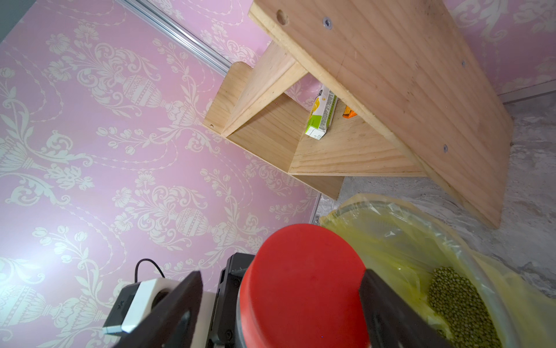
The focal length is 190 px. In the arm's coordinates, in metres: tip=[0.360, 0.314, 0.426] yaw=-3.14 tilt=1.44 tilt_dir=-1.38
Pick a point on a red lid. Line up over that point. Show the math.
Red lid: at (300, 303)
Spot straight below the gripper: (279, 282)
Offset right in the image ≈ 0.006 m
Offset up in the image ≈ -0.009 m
Image right, in the arm's axes = (cos(yaw), sin(yaw)) = (cos(-3.14), sin(-3.14)) = (-1.000, -0.002)
Image up, in the arm's axes = (-sin(yaw), cos(yaw)) = (0.002, -1.000)
Move = offset right · image right + offset up · image up = 0.006 · (-1.000, -0.002) + (-0.009) · (0.002, -1.000) = (-0.006, 0.009) m
New position = tip + move = (0.360, 0.314) + (-0.006, 0.009) = (0.354, 0.323) m
Length of the move = √((-0.006)² + 0.009²) = 0.011 m
Lined up before the move (within 0.02 m)? 0.011 < 0.02, so yes
